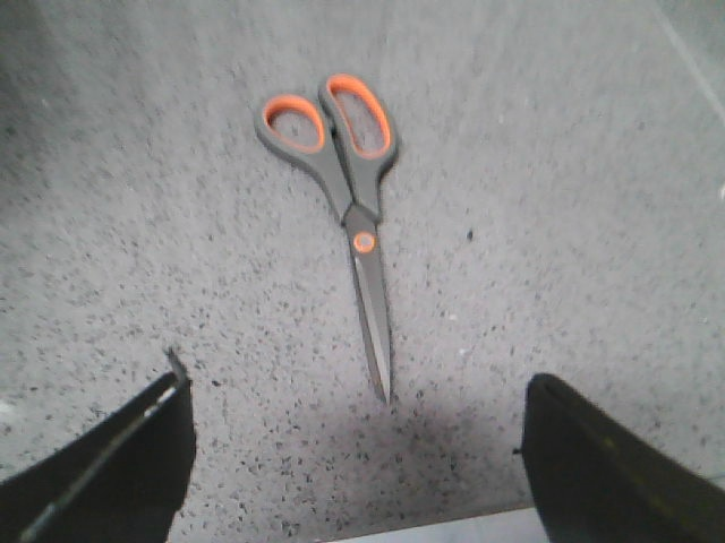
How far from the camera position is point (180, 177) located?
11.53 inches

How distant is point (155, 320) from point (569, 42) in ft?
1.093

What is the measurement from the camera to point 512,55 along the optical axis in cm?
37.9

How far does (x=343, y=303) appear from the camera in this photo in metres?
0.272

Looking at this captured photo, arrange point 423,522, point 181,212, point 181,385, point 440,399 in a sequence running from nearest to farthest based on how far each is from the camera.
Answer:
point 181,385 < point 423,522 < point 440,399 < point 181,212

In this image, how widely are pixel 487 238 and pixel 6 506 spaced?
0.856ft

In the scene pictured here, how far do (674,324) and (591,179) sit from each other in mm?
96

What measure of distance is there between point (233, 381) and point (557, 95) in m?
0.273

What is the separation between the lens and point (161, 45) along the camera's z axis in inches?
13.26

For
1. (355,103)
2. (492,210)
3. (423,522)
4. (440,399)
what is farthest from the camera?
(355,103)

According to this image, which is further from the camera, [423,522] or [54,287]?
[54,287]

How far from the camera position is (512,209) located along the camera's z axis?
314mm

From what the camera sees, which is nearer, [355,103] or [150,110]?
[150,110]

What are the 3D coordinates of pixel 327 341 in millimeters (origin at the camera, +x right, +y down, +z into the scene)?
(-18, 38, 261)

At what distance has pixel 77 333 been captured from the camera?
0.246 metres

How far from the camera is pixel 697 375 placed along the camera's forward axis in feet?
0.919

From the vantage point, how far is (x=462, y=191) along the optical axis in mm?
315

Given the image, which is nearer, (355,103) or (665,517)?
(665,517)

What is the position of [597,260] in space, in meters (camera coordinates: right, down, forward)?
(0.126, 0.001, 0.305)

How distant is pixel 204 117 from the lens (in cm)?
31.5

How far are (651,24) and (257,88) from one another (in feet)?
1.001

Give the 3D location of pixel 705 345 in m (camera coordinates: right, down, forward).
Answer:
(0.175, 0.045, 0.289)

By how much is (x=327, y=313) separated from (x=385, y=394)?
0.047 meters
